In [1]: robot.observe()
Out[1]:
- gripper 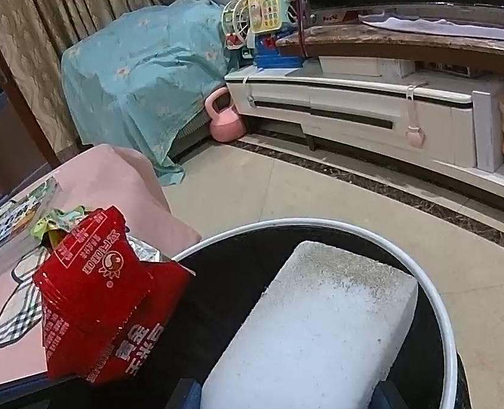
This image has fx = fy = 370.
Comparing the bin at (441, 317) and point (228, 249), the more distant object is point (228, 249).
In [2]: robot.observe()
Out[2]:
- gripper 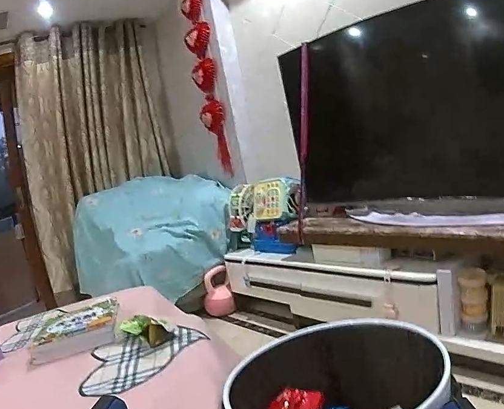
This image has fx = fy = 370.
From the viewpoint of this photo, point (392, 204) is 129 cm away.
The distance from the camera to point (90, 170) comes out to 251 cm.
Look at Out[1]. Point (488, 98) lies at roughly 71 cm from the camera.
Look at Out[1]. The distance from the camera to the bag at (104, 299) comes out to 13 cm.
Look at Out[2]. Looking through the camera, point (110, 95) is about 262 cm away.
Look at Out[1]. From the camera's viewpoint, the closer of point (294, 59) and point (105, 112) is point (294, 59).
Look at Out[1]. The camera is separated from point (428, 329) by 14 cm.
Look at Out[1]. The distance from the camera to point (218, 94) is 169 cm.
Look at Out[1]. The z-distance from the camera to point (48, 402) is 11 cm.
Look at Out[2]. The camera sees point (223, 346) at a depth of 50 cm.
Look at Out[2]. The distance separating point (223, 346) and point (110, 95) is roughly 258 cm.
